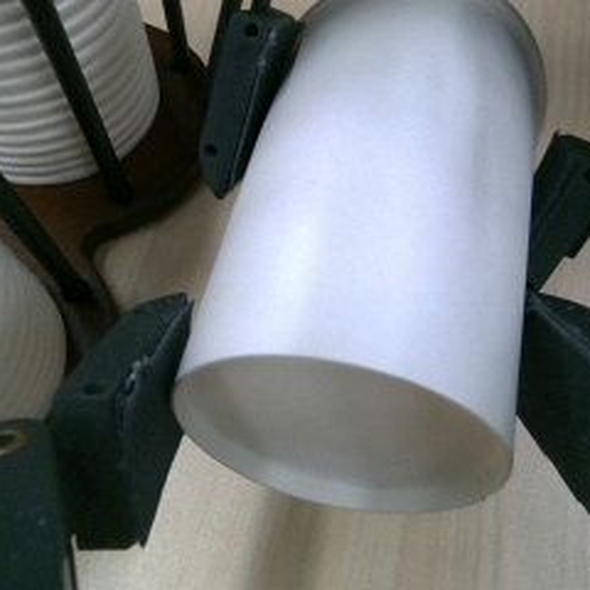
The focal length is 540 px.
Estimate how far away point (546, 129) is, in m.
0.217
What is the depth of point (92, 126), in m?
0.151
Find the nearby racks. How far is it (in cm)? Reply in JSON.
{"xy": [13, 222], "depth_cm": 12.9}
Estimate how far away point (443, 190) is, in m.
0.076
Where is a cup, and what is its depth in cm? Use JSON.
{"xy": [372, 274], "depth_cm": 6.9}
